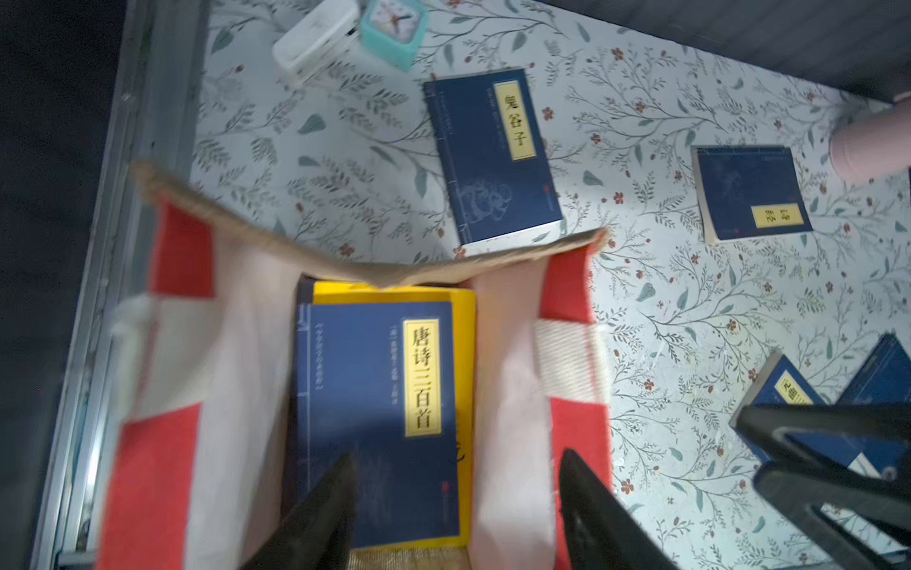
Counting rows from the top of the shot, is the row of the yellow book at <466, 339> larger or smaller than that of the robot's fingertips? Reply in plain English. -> The row number is smaller for the yellow book at <466, 339>.
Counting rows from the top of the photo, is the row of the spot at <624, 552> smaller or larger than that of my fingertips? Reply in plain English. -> The row number is larger for the spot at <624, 552>.
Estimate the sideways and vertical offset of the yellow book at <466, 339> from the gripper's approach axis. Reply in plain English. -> The sideways and vertical offset from the gripper's axis to the yellow book at <466, 339> is 1.0 cm right and 7.7 cm down.
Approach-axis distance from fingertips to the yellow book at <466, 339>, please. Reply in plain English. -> Projected onto the approach axis, the distance from the fingertips to the yellow book at <466, 339> comes to 16.4 cm.
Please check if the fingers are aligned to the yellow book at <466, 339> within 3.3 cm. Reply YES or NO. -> NO
